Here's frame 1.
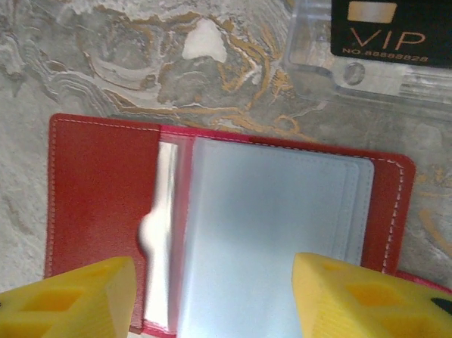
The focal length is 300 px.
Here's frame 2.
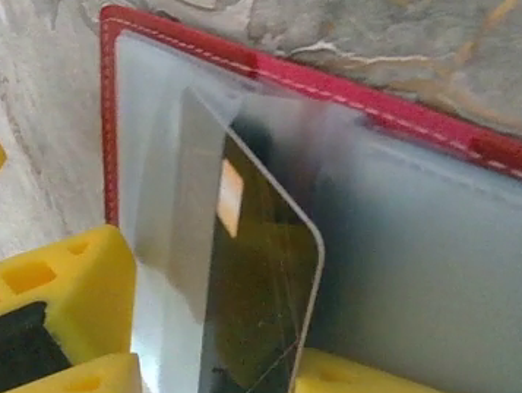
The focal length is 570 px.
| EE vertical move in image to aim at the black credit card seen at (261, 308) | up |
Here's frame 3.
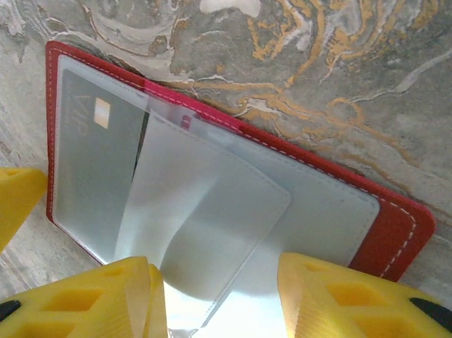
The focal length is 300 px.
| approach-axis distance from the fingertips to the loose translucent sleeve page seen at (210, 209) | 21 millimetres |
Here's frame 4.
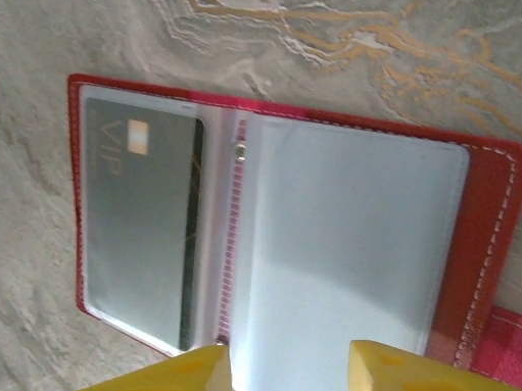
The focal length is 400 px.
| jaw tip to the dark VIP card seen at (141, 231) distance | 84 millimetres |
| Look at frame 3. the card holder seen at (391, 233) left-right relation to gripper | right |
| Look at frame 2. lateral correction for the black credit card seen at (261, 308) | right by 8 millimetres |
